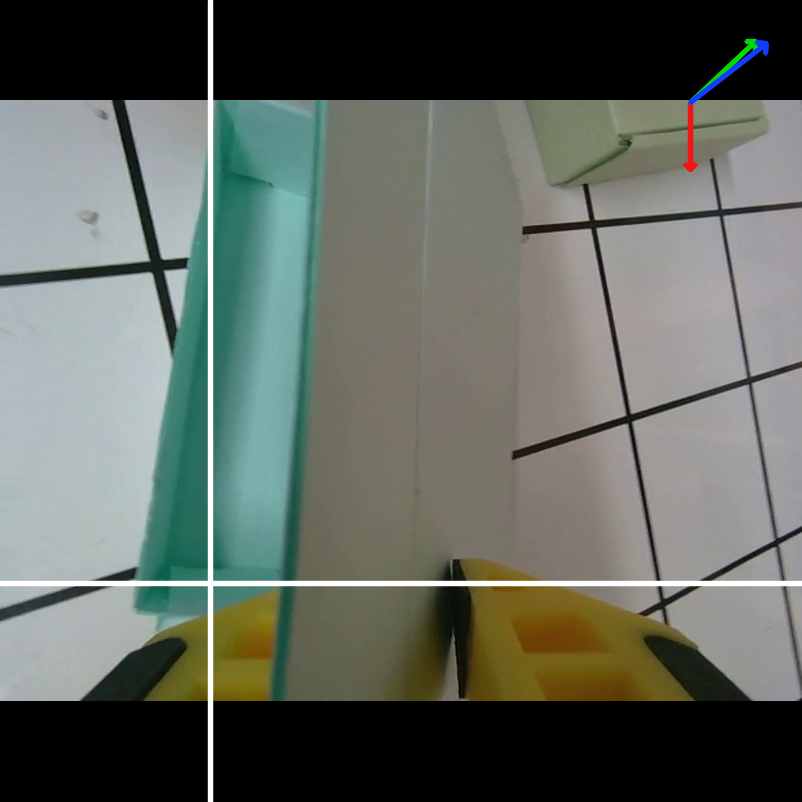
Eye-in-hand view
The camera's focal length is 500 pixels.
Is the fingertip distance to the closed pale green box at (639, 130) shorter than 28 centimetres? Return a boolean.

True

